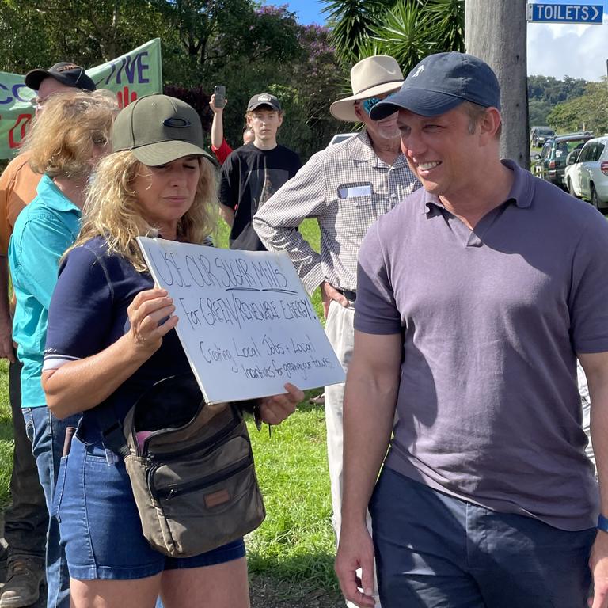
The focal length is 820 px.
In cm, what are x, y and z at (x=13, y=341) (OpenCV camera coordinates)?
(-128, 17, 363)

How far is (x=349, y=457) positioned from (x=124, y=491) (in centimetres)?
59

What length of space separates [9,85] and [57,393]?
5614 mm

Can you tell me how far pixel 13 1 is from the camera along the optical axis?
2706cm

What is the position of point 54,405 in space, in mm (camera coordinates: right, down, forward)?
(-618, 252, 2033)

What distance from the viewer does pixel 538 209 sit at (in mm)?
1953

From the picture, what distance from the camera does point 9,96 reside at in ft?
22.6

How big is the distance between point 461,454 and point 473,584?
336mm

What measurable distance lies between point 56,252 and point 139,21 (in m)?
29.6

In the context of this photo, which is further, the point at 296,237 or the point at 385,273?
the point at 296,237

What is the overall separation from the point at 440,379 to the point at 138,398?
748mm

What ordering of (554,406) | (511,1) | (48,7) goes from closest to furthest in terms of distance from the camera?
1. (554,406)
2. (511,1)
3. (48,7)

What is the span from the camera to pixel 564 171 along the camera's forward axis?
2572 centimetres

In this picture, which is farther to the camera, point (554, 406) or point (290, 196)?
point (290, 196)

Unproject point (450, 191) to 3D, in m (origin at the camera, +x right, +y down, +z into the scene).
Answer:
(0.36, -0.28, 2.01)

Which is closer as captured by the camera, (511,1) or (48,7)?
(511,1)

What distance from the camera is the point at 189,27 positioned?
31.8 metres

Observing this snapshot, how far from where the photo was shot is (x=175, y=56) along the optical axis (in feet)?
100

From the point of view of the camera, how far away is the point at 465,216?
2037 mm

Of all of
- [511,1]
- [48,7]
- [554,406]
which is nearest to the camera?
[554,406]

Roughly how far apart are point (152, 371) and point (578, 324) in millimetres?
1039

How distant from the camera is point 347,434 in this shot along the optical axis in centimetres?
221

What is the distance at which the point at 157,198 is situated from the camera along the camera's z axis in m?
2.17
